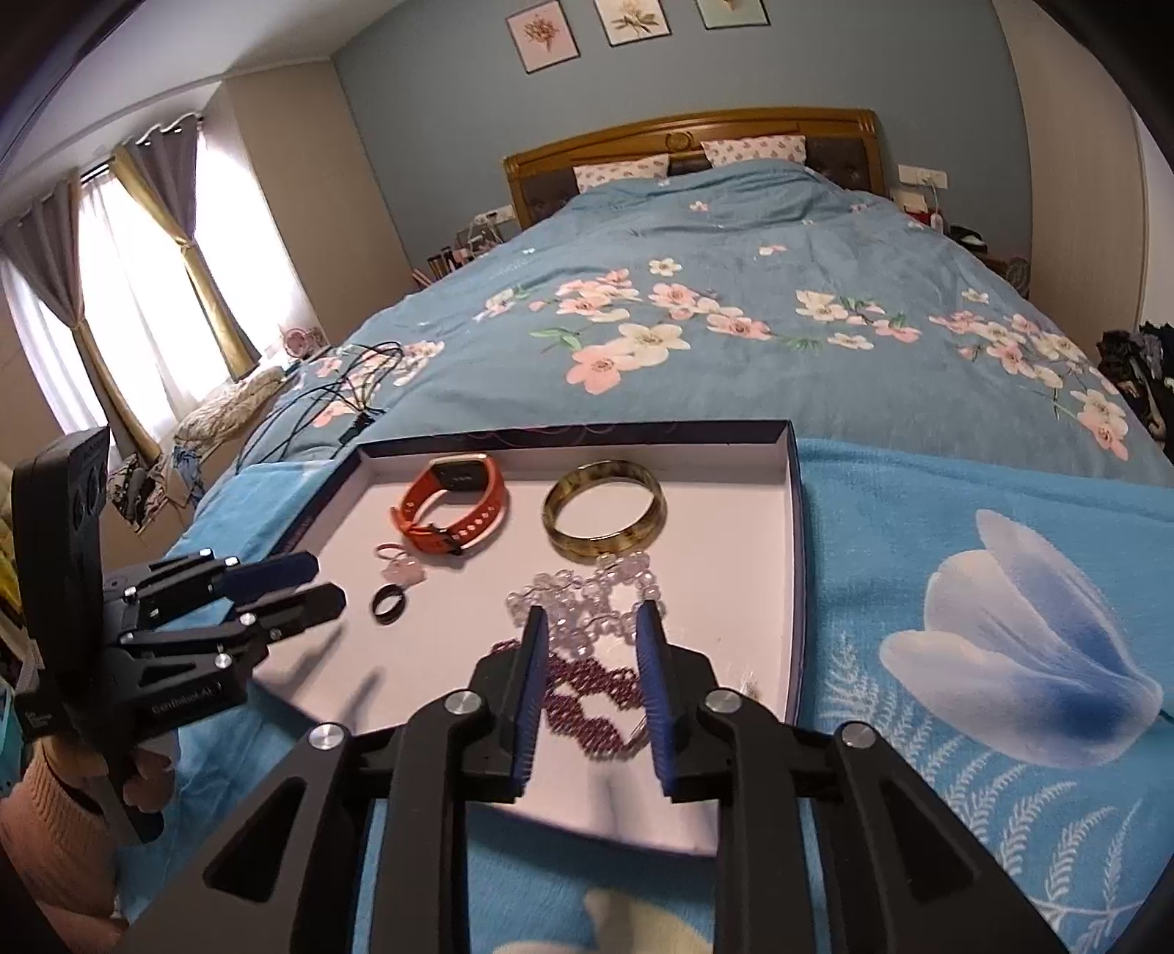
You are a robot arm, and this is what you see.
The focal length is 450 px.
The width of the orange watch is 6.7 cm.
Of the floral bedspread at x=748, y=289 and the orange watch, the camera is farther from the floral bedspread.
